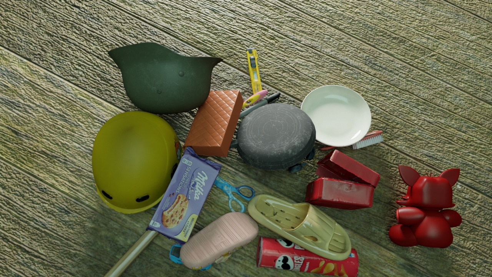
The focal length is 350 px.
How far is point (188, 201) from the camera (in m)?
0.778
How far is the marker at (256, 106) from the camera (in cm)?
94.5
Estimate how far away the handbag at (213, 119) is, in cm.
87.7
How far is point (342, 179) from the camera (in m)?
0.773
